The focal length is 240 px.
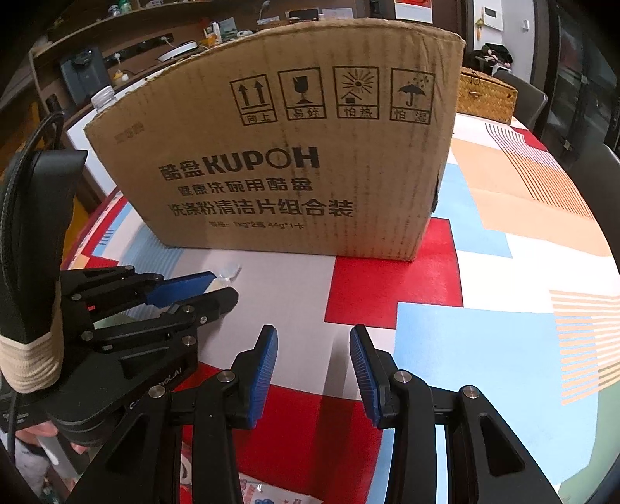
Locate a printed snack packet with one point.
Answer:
(267, 494)

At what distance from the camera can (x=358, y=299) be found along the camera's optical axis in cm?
15.8

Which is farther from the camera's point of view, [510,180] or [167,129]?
[510,180]

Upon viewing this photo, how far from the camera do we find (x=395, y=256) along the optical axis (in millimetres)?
163

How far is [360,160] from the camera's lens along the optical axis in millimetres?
102

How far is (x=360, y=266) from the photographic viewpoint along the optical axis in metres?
0.172

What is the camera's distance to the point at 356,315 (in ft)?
0.499

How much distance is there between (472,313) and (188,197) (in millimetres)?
213

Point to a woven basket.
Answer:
(486,93)

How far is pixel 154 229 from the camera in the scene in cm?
18.5

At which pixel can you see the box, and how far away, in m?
[287, 163], 0.110 m

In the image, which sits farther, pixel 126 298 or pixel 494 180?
pixel 494 180

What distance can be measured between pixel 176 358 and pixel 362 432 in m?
0.106

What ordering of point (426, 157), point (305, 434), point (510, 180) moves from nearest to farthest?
point (426, 157)
point (305, 434)
point (510, 180)

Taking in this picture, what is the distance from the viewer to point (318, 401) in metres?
0.125

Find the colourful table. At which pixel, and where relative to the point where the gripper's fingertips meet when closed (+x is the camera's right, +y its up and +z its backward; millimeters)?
[484, 349], offset (114, -19, 6)

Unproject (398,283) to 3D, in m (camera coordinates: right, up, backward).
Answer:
(0.060, -0.011, -0.160)

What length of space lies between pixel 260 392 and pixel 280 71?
0.124 meters

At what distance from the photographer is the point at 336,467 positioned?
3.94 inches

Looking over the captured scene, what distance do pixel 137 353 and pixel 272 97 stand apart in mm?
124

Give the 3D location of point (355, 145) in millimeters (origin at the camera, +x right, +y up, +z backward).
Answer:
(19, 54, -95)
